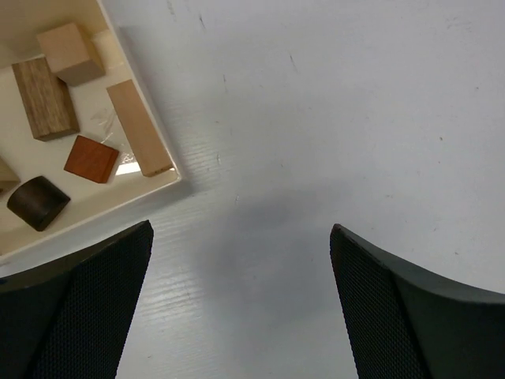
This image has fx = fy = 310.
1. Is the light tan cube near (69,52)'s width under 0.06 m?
Yep
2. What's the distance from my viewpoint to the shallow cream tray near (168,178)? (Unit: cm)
That's 26.6 cm.
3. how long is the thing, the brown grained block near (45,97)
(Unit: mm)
61 mm end to end.
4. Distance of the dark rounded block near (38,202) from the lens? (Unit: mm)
It's about 235 mm away.
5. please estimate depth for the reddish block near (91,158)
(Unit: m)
Looks like 0.243 m.
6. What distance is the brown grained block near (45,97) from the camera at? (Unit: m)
Roughly 0.236 m from the viewpoint.
